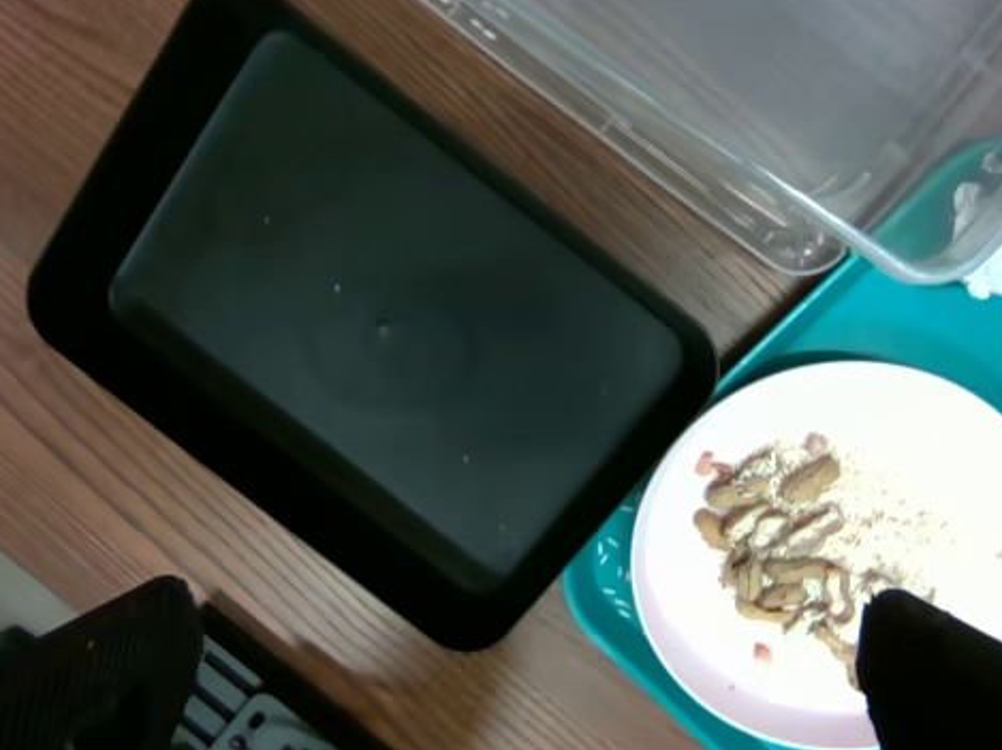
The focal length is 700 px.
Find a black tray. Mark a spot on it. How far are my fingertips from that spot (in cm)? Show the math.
Where the fingertips would meet: pixel (525, 617), depth ≈ 9.5 cm
Black tray: pixel (332, 302), depth ≈ 33.5 cm
Ahead = object depth - fingertip depth = 33.5 - 9.5 = 24.0 cm
Right of the fingertips ≈ -9.5 cm
Down from the fingertips ≈ -6.7 cm
Distance = √(ahead² + right² + down²) = √(24.0² + (-9.5)² + (-6.7)²) = 26.7 cm
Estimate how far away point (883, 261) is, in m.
0.210
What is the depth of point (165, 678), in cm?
8.7
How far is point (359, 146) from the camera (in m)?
0.321
